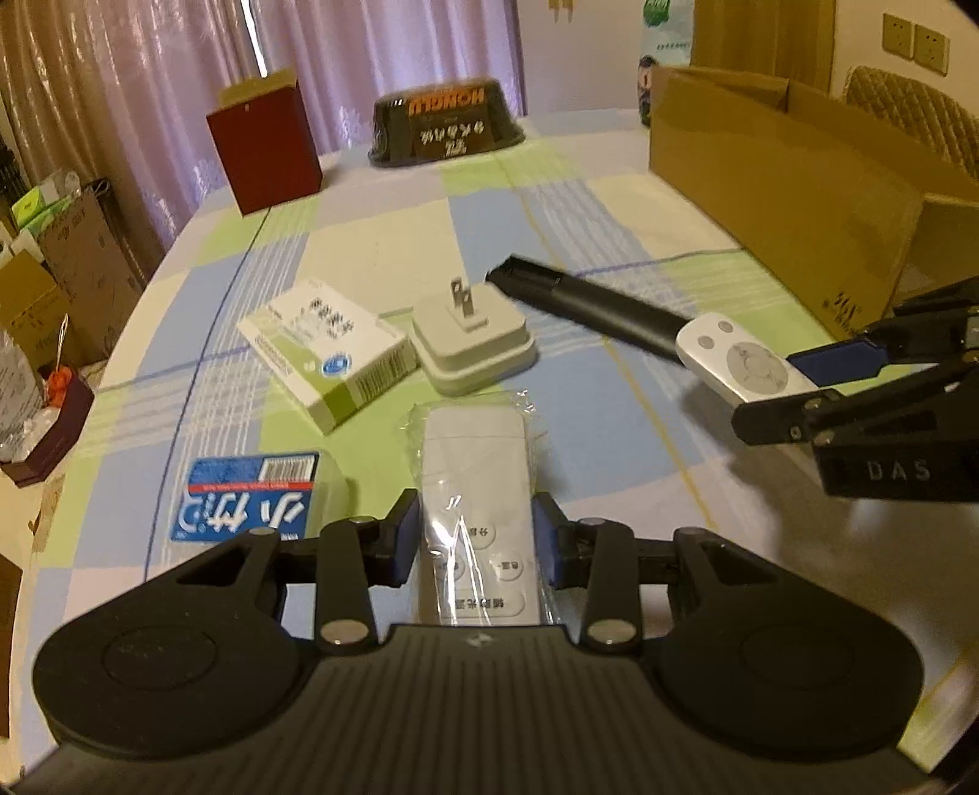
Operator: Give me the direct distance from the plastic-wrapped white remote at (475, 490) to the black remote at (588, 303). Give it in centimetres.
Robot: 17 centimetres
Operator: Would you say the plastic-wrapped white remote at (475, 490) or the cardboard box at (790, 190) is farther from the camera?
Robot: the cardboard box
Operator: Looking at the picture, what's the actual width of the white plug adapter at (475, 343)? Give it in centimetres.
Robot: 6 centimetres
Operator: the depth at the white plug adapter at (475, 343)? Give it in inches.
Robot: 10 inches
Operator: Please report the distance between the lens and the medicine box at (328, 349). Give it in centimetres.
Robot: 26 centimetres
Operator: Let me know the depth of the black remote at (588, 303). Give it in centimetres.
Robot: 28 centimetres
